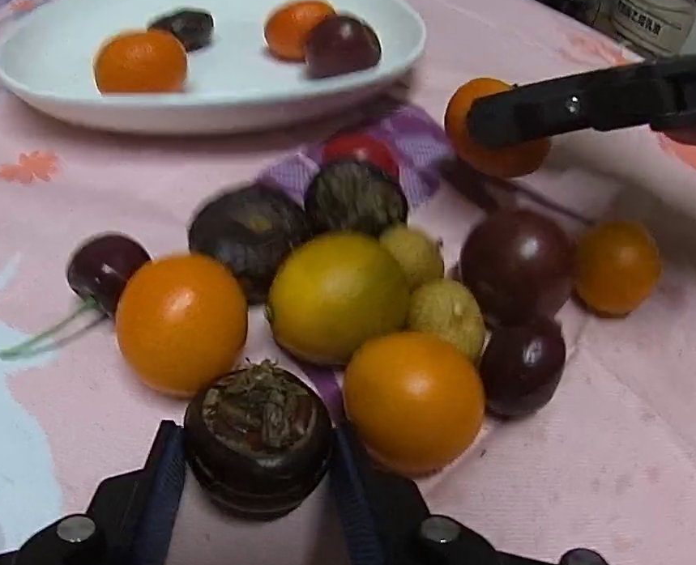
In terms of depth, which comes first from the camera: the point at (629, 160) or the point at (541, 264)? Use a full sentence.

Between the point at (541, 264) and the point at (629, 160), the nearer to the camera turns out to be the point at (541, 264).

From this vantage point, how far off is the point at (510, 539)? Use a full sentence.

The point at (510, 539) has a depth from the camera of 12.0 centimetres.

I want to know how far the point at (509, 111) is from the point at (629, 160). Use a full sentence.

The straight-line distance between the point at (509, 111) and the point at (629, 160) is 15.8 centimetres.

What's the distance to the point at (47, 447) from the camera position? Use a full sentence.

The point at (47, 447) is at a depth of 11.7 centimetres.

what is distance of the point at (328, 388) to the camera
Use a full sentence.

Measured from the camera, the point at (328, 388) is 14.6 centimetres away.

